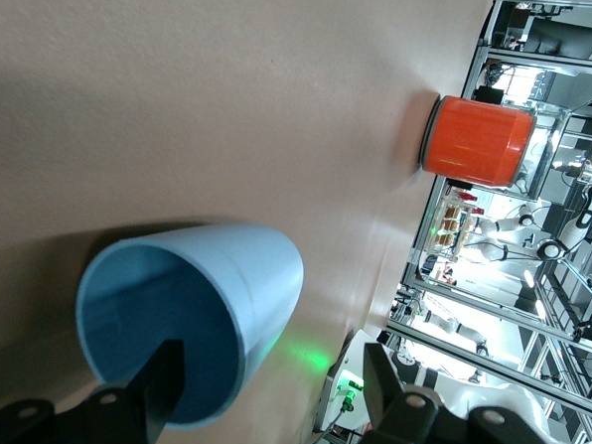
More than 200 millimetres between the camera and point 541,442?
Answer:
No.
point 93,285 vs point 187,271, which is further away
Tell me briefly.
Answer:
The farther one is point 187,271.
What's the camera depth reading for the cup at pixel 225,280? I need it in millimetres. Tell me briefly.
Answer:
The cup at pixel 225,280 sits about 145 millimetres away.
